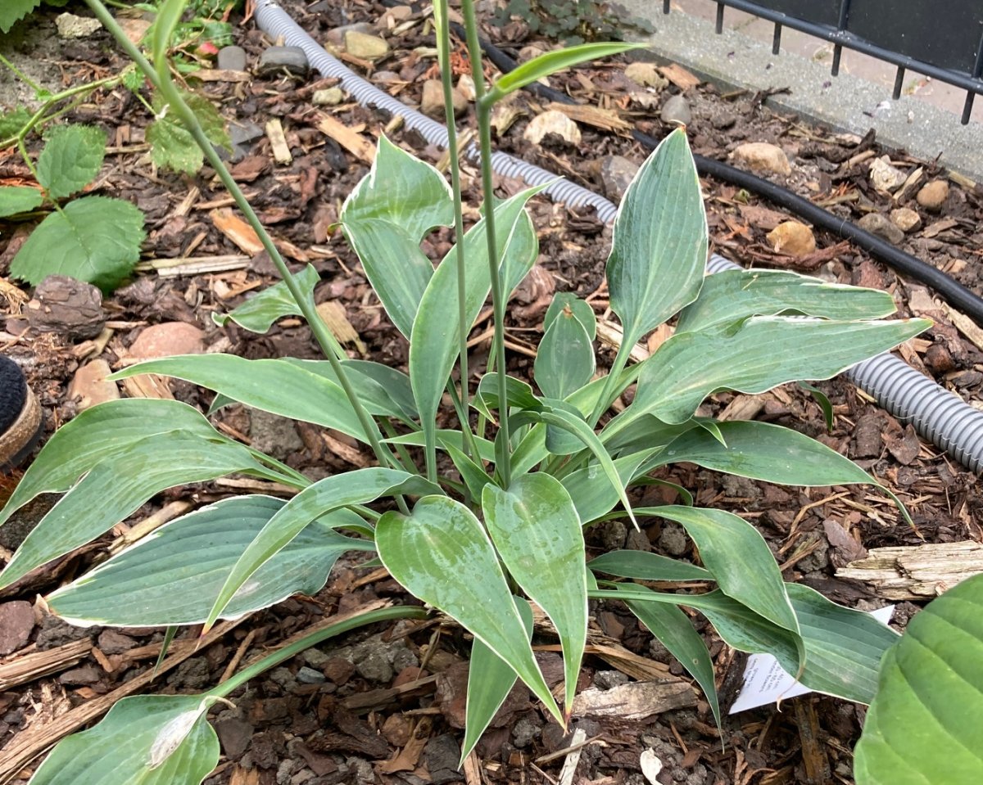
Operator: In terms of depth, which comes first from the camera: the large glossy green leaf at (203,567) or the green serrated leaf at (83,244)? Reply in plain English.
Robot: the large glossy green leaf
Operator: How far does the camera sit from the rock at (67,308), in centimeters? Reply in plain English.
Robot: Roughly 78.1 centimetres.
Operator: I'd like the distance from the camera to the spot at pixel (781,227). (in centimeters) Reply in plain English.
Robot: Estimated at 87.7 centimetres.
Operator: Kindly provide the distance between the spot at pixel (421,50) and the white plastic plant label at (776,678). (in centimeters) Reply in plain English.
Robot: They're about 66.6 centimetres apart.
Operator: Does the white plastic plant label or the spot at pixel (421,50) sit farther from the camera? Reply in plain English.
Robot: I'd go with the spot at pixel (421,50).
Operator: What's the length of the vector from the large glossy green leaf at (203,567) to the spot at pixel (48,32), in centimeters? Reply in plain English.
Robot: Somewhere around 67.4 centimetres.
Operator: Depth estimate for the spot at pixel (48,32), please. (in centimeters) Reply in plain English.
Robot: It's 105.5 centimetres away.
